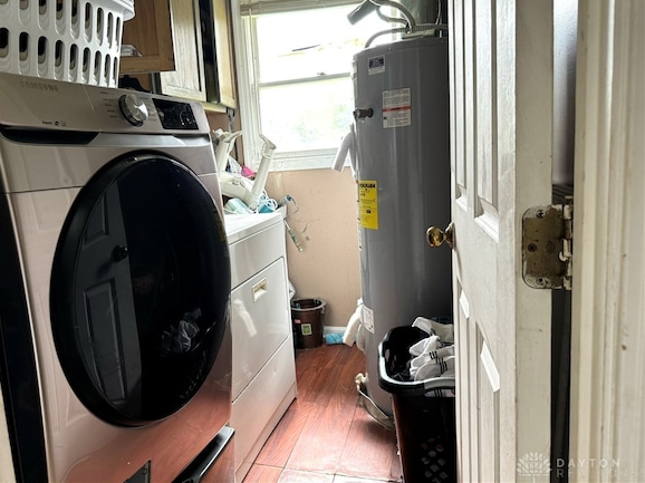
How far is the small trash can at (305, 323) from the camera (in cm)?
264.5
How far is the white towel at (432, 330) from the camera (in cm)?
149.4
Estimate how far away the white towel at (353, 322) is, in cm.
227.3
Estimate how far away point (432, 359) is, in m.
1.313
